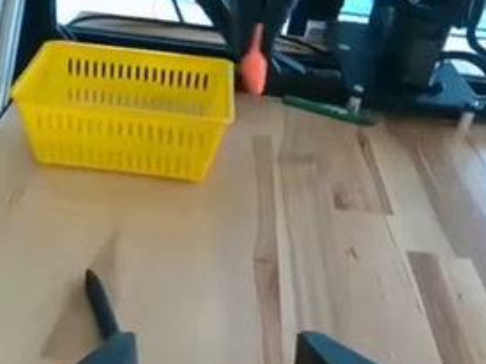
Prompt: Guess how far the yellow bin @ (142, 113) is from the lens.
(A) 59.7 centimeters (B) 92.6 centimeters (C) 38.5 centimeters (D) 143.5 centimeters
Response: (C) 38.5 centimeters

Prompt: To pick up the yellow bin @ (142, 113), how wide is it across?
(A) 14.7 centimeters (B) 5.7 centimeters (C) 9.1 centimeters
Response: (A) 14.7 centimeters

